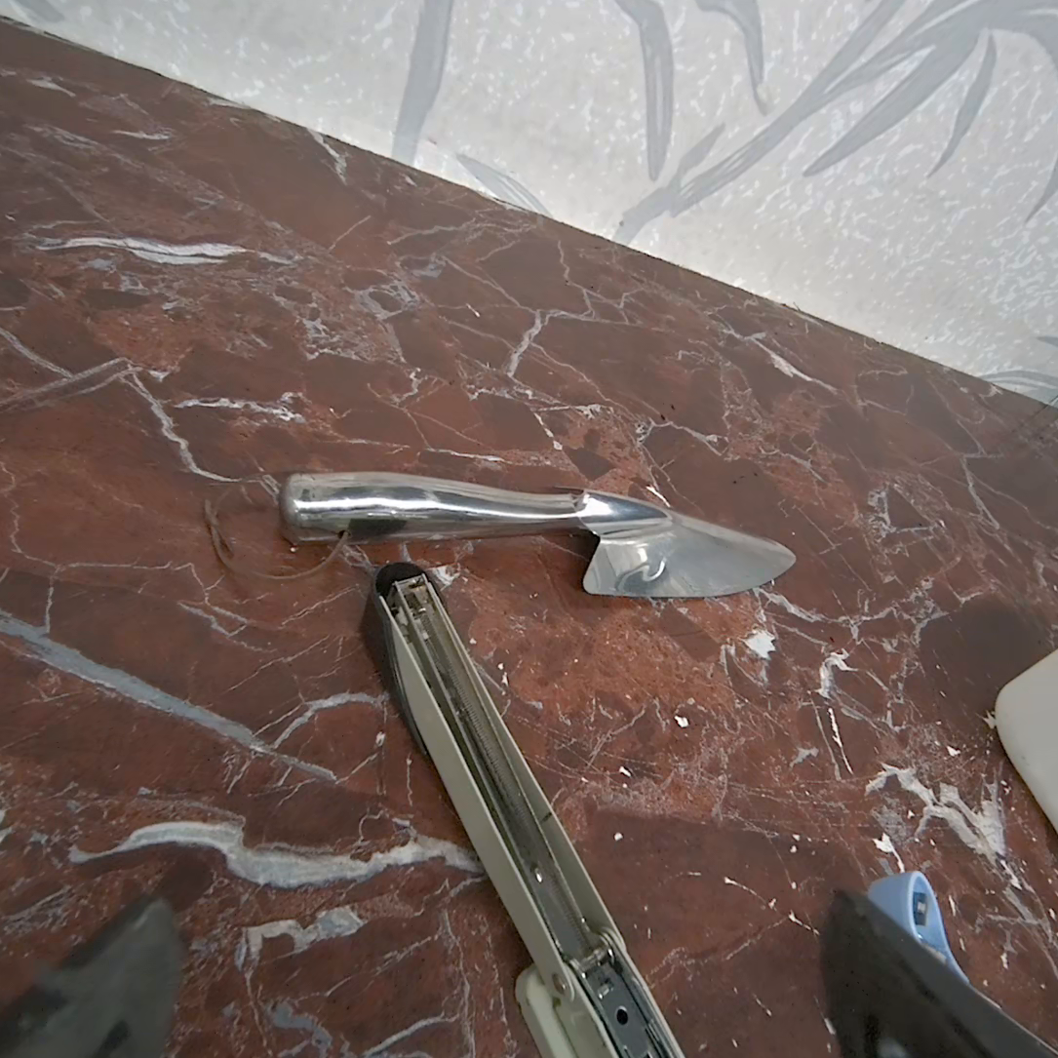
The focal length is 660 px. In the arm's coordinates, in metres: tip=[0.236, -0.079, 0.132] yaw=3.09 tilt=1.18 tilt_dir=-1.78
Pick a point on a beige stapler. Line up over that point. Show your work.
Beige stapler: pixel (477, 748)
Where the gripper would land: (325, 1039)
Gap right in the image: about 0.035 m
Gap up in the image: about 0.077 m
Image right, in the arm's axes = (cos(yaw), sin(yaw)) = (cos(3.09), sin(3.09)) = (-0.999, 0.052)
Image up, in the arm's axes = (-sin(yaw), cos(yaw)) = (-0.052, -0.999)
Move = gap right * image right + gap up * image up = 0.035 * (-0.999, 0.052) + 0.077 * (-0.052, -0.999) = (-0.039, -0.075) m
New position = tip + move = (0.236, -0.079) + (-0.039, -0.075) = (0.197, -0.154) m
Distance to move = sqrt((-0.039)^2 + (-0.075)^2) = 0.085 m
Lined up before moving (within 0.02 m)? 0.085 >= 0.02, so no
